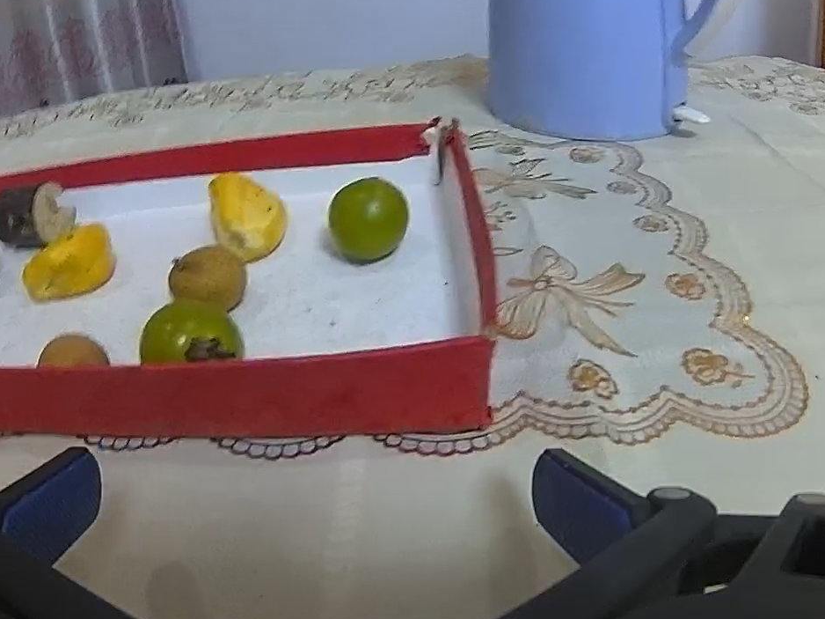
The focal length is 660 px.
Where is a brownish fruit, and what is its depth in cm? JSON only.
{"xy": [211, 273], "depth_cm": 25.4}
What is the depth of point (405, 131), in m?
0.337
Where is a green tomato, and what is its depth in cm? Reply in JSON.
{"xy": [186, 328], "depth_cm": 20.6}
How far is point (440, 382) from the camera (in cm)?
18.2
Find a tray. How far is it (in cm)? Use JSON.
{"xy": [416, 360], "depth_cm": 17.8}
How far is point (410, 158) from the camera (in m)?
0.342
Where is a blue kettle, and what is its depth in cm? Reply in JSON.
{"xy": [587, 26], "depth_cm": 37.5}
